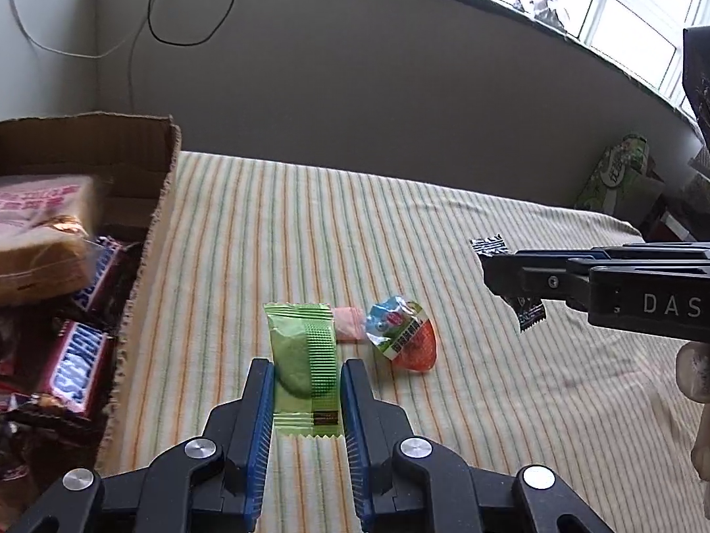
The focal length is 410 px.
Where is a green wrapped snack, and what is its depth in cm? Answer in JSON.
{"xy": [306, 363], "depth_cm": 12.2}
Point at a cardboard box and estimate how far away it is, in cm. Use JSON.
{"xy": [148, 251], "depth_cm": 16.3}
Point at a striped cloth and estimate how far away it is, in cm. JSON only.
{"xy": [512, 416], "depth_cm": 20.7}
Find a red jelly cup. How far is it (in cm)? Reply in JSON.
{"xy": [405, 336], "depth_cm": 21.8}
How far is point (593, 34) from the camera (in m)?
1.188
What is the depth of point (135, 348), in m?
0.191
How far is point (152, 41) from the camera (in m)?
0.575
